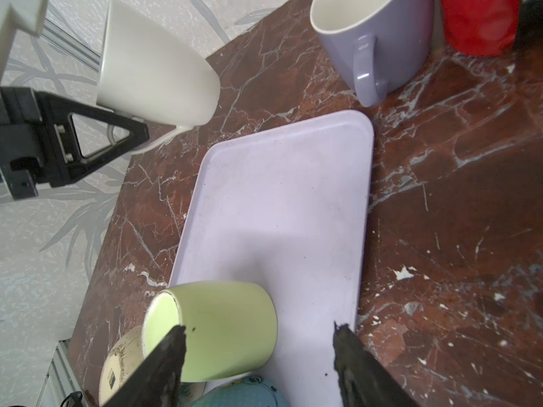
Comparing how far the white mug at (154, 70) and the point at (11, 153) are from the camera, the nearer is the point at (11, 153).
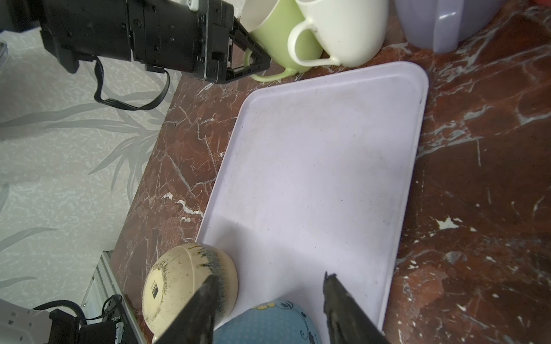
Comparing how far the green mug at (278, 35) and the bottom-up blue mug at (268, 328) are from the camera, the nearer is the bottom-up blue mug.
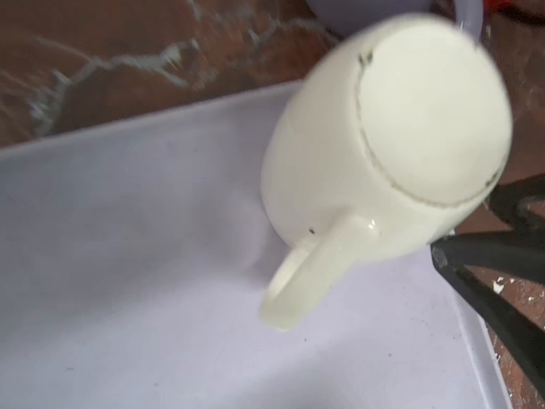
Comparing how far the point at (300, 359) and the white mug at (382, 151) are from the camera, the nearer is the white mug at (382, 151).
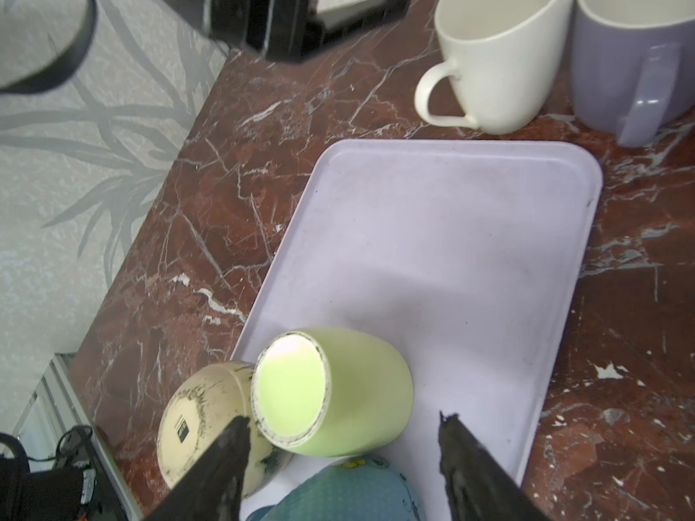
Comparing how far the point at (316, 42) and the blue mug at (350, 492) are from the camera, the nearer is the point at (316, 42).
